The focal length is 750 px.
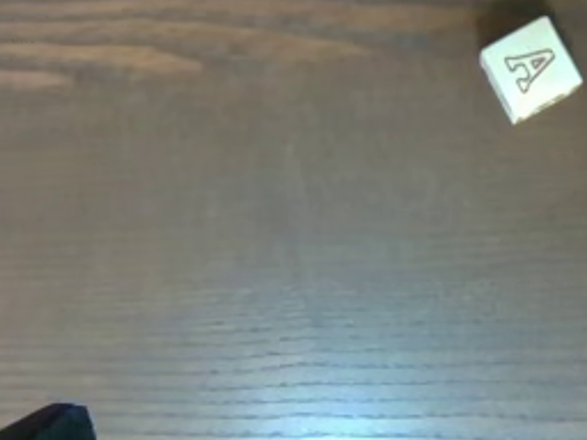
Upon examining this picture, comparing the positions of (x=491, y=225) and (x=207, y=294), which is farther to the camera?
(x=207, y=294)

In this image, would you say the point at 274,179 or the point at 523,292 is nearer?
the point at 523,292

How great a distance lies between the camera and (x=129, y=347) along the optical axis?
347 mm

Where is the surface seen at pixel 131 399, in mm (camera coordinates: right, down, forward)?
(-68, 78, 347)

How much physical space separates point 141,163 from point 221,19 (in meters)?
0.07

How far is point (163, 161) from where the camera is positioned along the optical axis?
1.123 ft

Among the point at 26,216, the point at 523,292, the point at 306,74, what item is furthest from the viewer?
the point at 26,216

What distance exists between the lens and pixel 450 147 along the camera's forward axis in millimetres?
313

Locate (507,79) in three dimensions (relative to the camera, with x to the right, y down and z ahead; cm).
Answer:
(8.3, -5.5, 27.8)

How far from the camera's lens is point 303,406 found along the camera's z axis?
32.9 cm

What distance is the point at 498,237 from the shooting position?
30.9cm

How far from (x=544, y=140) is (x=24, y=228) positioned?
0.763ft

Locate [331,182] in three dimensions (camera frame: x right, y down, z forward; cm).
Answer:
(1.7, -1.7, 32.5)

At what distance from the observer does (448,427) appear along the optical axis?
0.32m

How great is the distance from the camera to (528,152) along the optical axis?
305mm

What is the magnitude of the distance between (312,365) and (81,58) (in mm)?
171

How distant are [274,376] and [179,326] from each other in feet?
0.15

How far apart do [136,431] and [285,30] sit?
0.613 ft

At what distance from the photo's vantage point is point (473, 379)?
0.31m

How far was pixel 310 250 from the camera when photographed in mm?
328

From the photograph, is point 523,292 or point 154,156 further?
point 154,156

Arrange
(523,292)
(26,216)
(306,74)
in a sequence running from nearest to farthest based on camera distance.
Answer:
(523,292), (306,74), (26,216)
